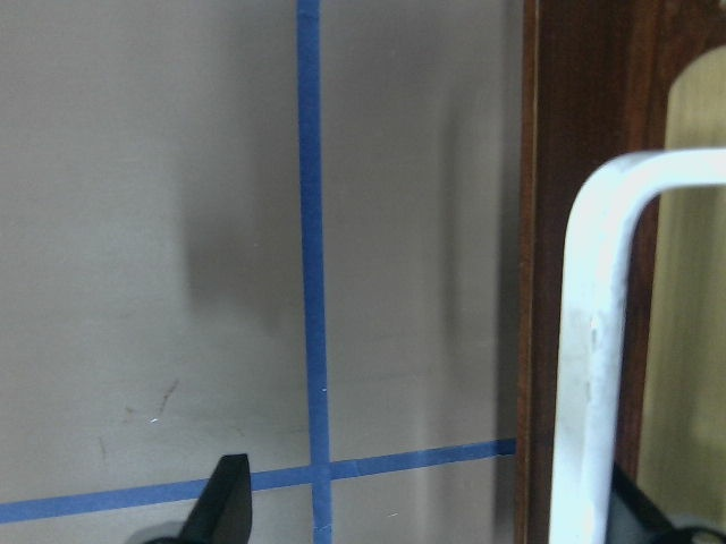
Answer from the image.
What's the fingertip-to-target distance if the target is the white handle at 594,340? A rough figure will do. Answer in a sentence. Measured from the fingertips, the white handle at 594,340 is 0.07 meters away.
